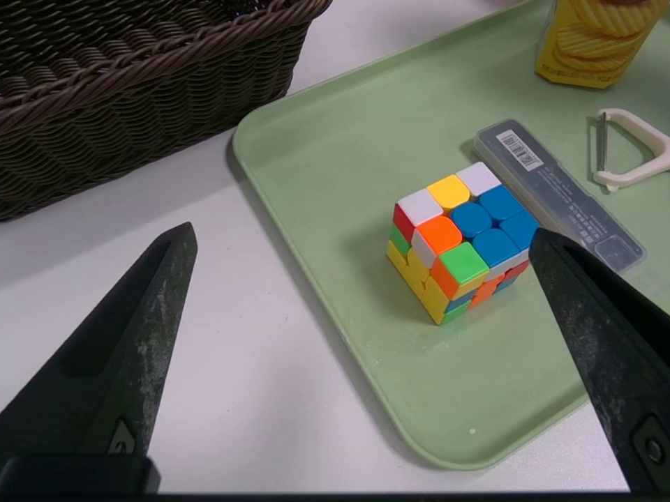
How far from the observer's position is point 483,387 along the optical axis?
23.9 centimetres

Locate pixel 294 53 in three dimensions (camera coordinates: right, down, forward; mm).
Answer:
(-26, -128, 290)

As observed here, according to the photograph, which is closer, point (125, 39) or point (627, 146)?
point (627, 146)

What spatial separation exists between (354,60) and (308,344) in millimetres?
241

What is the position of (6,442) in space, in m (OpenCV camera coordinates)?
(-0.046, 0.027, 0.061)

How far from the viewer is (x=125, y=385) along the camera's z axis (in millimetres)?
76

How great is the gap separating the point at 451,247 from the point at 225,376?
0.14 m

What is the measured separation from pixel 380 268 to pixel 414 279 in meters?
0.03

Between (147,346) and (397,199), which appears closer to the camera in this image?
(147,346)

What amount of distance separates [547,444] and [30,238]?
1.089ft

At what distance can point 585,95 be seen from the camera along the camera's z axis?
0.34 m

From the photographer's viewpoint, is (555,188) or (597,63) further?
(597,63)

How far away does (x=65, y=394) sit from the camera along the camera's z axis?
68 mm

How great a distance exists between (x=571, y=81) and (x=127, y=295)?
13.79 inches

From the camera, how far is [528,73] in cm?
35.3

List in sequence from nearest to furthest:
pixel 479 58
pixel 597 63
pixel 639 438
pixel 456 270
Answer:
pixel 639 438, pixel 456 270, pixel 597 63, pixel 479 58

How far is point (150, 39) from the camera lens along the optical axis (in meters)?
0.36

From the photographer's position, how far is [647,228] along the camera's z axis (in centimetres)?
28.5

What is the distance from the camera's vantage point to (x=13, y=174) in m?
0.26

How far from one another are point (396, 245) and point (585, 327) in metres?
0.16

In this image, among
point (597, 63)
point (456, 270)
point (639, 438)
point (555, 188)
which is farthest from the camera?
point (597, 63)

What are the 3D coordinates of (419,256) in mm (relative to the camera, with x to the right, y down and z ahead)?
(43, 3, 234)

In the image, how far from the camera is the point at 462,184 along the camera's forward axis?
23.4 cm
